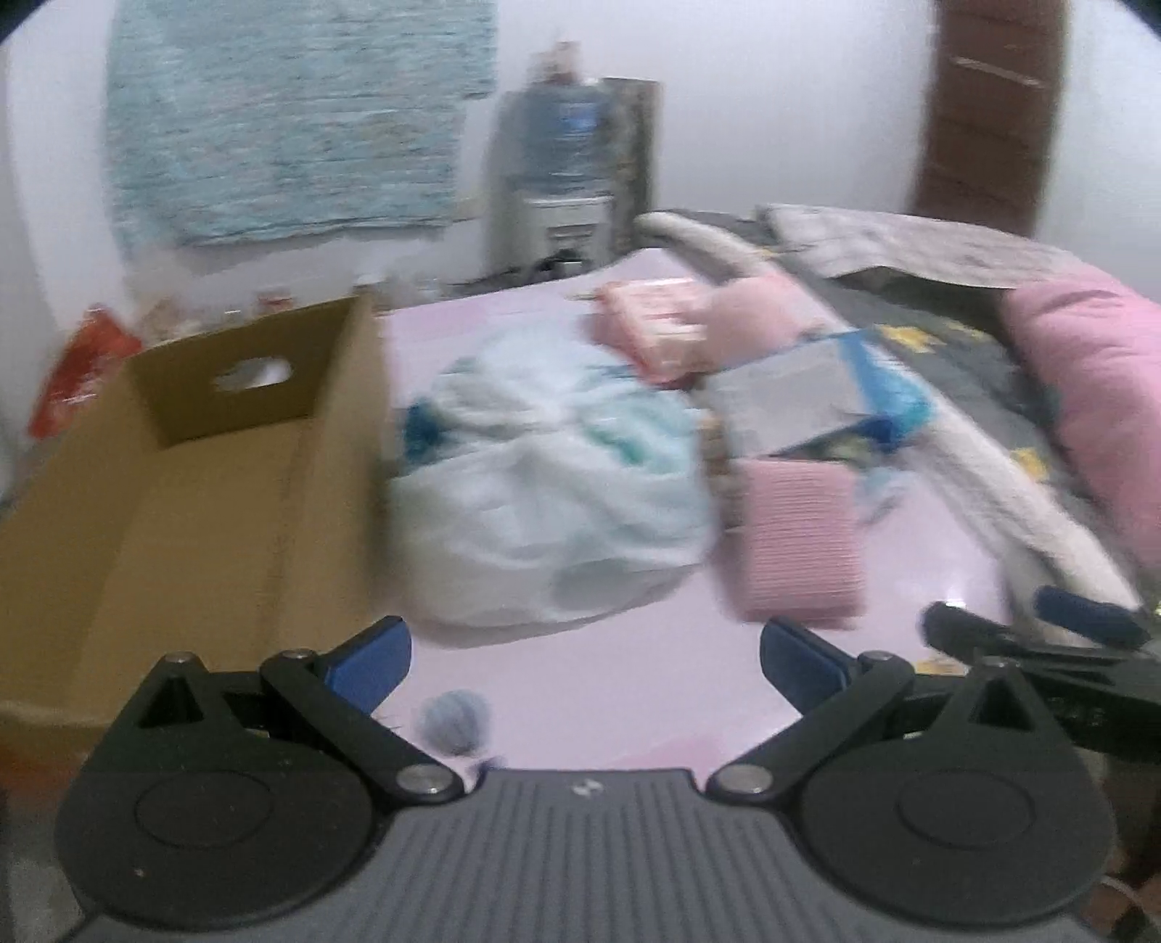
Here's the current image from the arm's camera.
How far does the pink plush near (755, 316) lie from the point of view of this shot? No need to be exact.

421 millimeters

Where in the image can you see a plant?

not in view

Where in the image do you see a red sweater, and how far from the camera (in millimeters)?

no red sweater in this image

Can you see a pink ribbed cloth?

yep

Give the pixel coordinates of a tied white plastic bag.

(552, 494)

